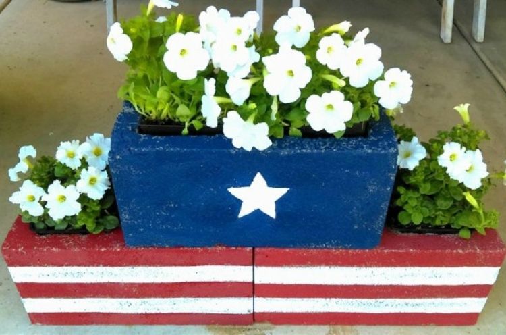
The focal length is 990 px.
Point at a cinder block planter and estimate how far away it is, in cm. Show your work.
Position in the image: (213, 166)
Opposite edges: (114, 184), (389, 190)
Size in pixels = sqrt((389 - 114)^2 + (190 - 184)^2) = 275 px
True size: about 39.4 cm
Distance from the camera = focal length * true size / size in pixels = 990 * 39.4 / 275 = 141.8 cm
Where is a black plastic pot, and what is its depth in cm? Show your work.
Position in the image: (218, 130)
Opposite edges: (137, 127), (366, 132)
Size in pixels = sqrt((366 - 137)^2 + (132 - 127)^2) = 229 px
True size: about 32.7 cm
Distance from the camera = focal length * true size / size in pixels = 990 * 32.7 / 229 = 141.4 cm
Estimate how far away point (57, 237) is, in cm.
150.7
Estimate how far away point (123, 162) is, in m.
1.387
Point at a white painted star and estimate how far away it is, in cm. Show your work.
Position in the image: (258, 196)
Opposite edges: (227, 190), (287, 191)
Size in pixels = sqrt((287 - 227)^2 + (191 - 190)^2) = 60 px
True size: about 8.7 cm
Distance from the camera = focal length * true size / size in pixels = 990 * 8.7 / 60 = 143.6 cm
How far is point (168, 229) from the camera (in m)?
1.463
